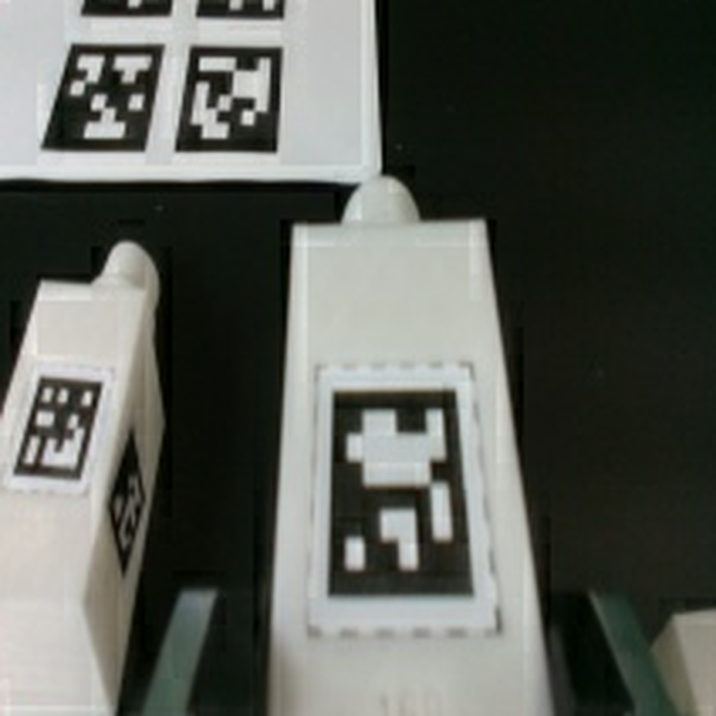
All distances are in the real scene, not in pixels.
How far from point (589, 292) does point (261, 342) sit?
0.141 m

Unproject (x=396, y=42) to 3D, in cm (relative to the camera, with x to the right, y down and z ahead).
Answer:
(2.1, -9.7, 29.2)

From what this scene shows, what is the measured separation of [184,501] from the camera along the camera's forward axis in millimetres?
192

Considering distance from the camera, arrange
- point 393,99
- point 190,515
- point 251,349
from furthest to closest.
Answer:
point 393,99 > point 251,349 > point 190,515

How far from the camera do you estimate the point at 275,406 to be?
8.13 inches

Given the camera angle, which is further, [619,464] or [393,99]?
[393,99]

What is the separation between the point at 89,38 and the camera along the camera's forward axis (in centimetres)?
28.3

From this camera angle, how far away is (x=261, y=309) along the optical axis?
0.734ft

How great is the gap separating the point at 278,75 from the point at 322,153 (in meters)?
0.041

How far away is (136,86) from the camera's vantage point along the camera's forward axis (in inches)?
10.66

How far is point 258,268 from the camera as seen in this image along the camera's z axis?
0.232 m

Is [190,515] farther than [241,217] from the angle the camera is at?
No

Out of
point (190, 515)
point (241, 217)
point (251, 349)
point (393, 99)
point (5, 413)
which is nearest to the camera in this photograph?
point (5, 413)

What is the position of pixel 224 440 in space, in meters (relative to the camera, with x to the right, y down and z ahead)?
(-0.050, 0.017, 0.201)

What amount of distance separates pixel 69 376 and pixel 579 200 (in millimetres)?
216

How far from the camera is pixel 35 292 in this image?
0.224 m

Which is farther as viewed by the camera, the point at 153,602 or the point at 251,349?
the point at 251,349

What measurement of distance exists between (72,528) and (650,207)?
9.77 inches

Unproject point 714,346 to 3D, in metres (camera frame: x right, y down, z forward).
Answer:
(0.150, -0.003, 0.223)

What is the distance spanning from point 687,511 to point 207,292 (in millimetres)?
193

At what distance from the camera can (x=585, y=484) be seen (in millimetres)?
198

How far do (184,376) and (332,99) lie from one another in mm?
114

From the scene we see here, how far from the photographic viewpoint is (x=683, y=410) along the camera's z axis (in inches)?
8.29
